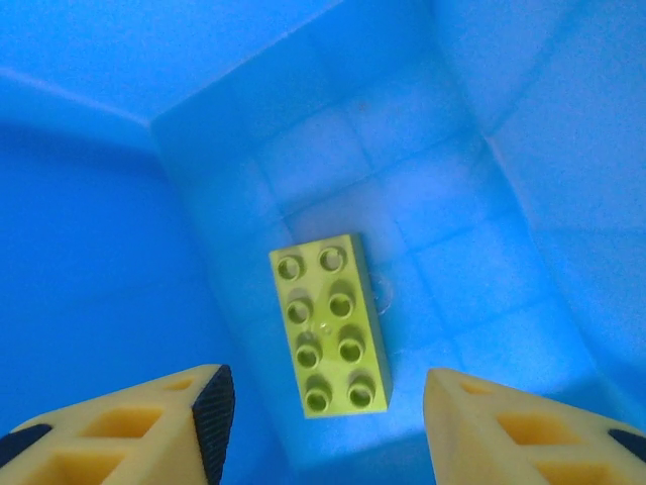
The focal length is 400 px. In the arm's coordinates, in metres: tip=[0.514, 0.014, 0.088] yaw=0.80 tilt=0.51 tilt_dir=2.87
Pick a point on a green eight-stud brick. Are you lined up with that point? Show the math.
Green eight-stud brick: at (330, 325)
Spot straight below the gripper: (361, 333)
Offset right in the picture ≈ -0.012 m
Offset up in the picture ≈ 0.002 m
Picture right, in the arm's axes = (cos(yaw), sin(yaw)) = (cos(0.80), sin(0.80)) = (0.697, 0.717)
Picture up, in the arm's axes = (-sin(yaw), cos(yaw)) = (-0.717, 0.697)
Move = offset right × picture right + offset up × picture up = -0.012 × (0.697, 0.717) + 0.002 × (-0.717, 0.697) = (-0.010, -0.007) m
Target = tip + move = (0.514, 0.014) + (-0.010, -0.007) = (0.504, 0.007) m
Length of the move = √((-0.010)² + (-0.007)²) = 0.012 m
Lined up (within 0.02 m)? 0.012 < 0.02, so yes
